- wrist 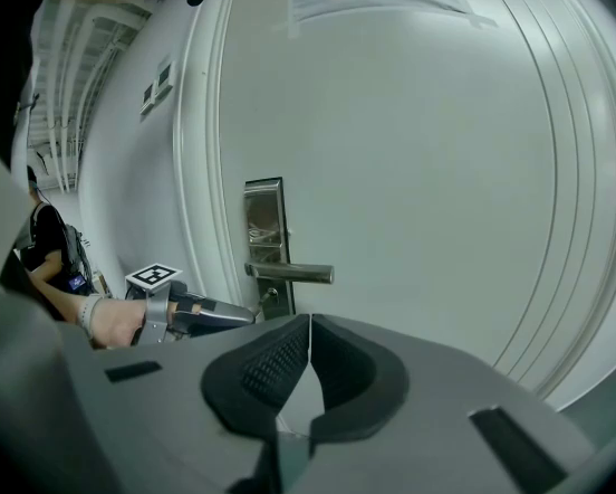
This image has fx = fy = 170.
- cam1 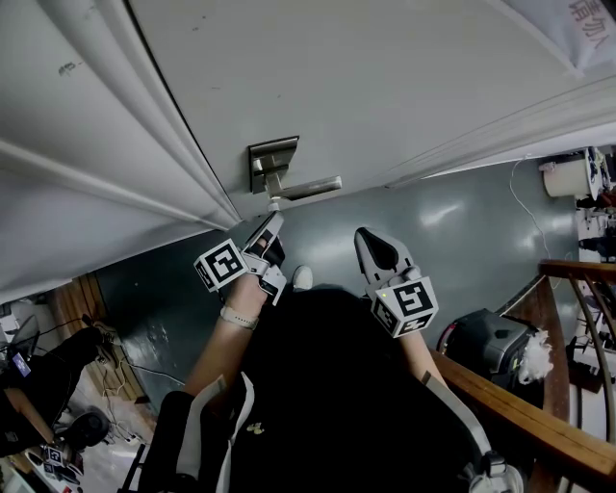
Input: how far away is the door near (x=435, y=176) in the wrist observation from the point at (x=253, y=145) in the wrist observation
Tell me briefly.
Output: It comes to 10.7 inches.
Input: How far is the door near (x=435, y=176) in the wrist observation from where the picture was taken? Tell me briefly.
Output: Around 6.7 inches.
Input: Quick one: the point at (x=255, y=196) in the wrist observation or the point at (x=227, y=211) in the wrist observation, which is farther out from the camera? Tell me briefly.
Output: The point at (x=227, y=211) in the wrist observation sits farther back.
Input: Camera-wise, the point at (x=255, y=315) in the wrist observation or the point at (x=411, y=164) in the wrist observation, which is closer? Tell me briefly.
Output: The point at (x=411, y=164) in the wrist observation is nearer.
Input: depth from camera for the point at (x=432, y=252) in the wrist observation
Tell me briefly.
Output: 7.9 inches from the camera.
